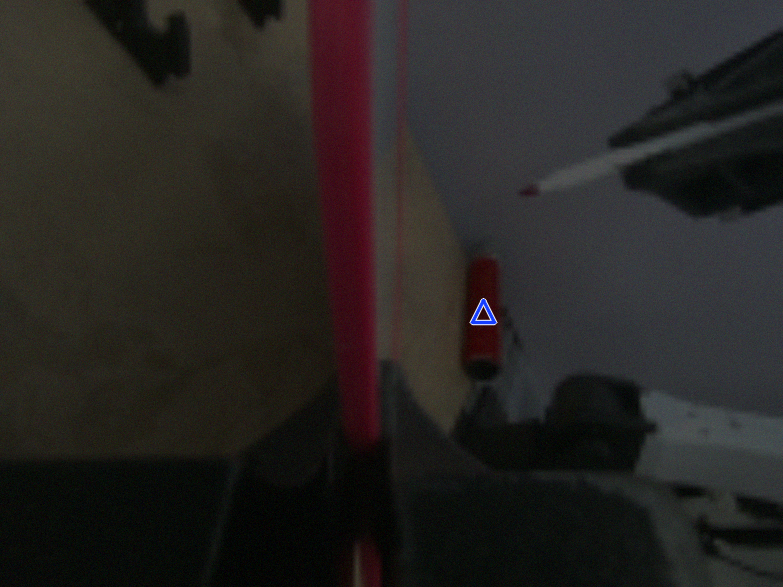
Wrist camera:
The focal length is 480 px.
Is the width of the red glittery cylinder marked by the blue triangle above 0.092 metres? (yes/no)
No.
